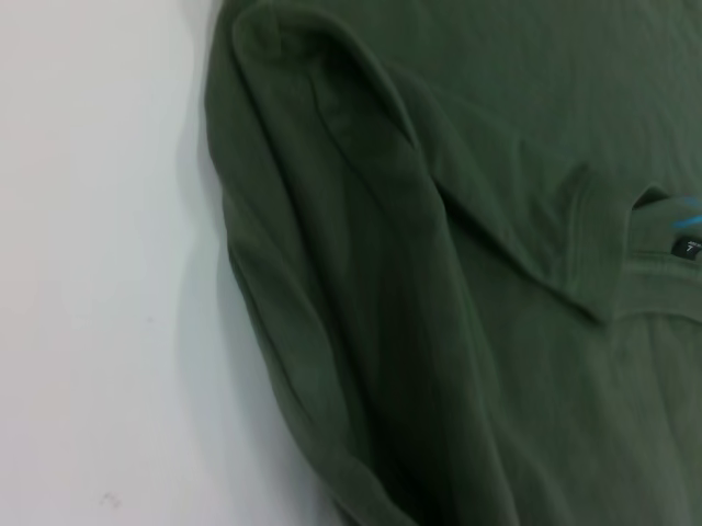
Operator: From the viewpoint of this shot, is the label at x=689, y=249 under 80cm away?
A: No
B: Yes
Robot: B
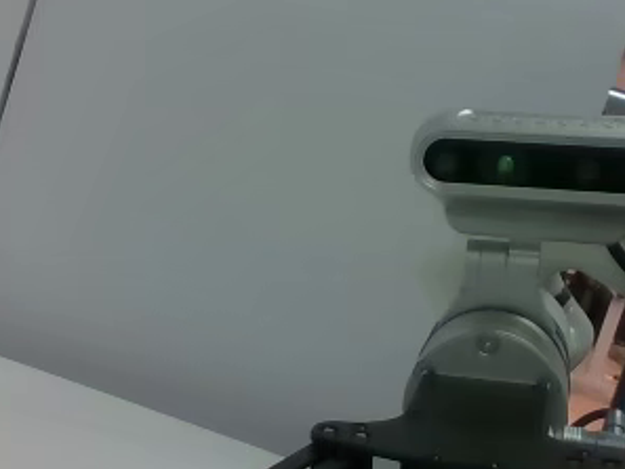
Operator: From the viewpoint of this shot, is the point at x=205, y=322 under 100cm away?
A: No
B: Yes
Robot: B
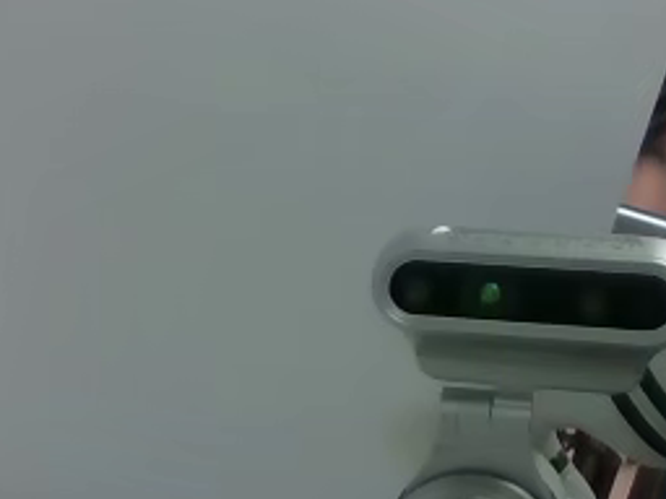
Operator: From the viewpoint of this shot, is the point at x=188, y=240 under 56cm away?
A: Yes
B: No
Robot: B
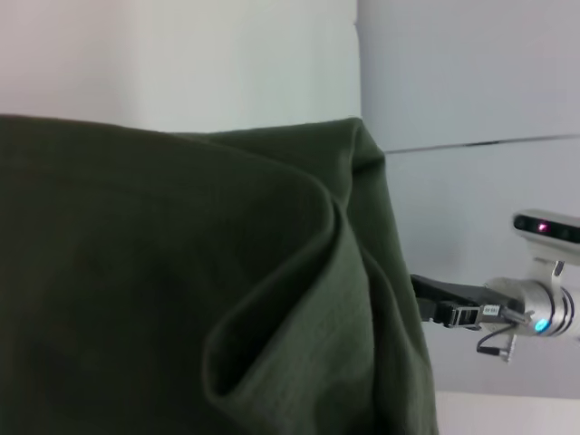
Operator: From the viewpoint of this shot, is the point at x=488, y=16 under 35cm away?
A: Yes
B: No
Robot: B
